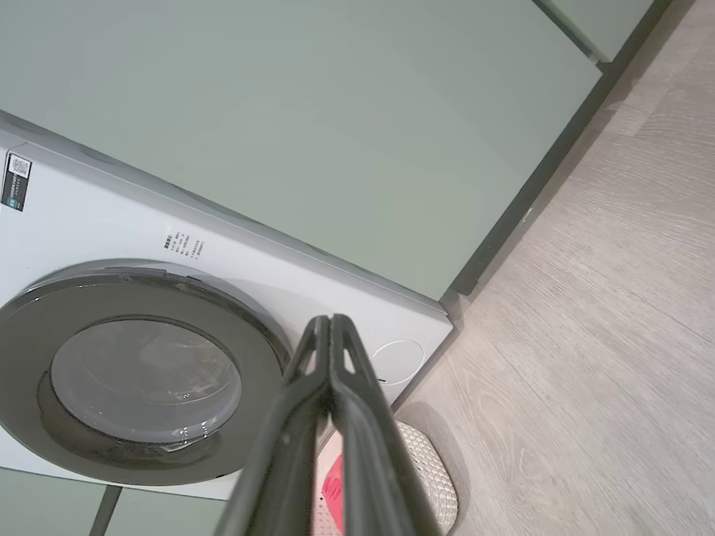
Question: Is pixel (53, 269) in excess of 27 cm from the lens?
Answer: yes

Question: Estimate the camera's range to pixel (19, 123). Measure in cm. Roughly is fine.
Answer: It's 42 cm away.

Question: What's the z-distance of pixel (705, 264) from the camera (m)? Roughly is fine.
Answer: 0.44 m.

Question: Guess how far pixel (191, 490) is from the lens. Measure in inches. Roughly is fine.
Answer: Pixel (191, 490) sits about 29 in away.

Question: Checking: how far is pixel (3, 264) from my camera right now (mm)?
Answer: 453 mm or so.

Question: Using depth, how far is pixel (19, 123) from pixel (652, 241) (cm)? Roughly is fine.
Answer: Best guess: 83 cm.

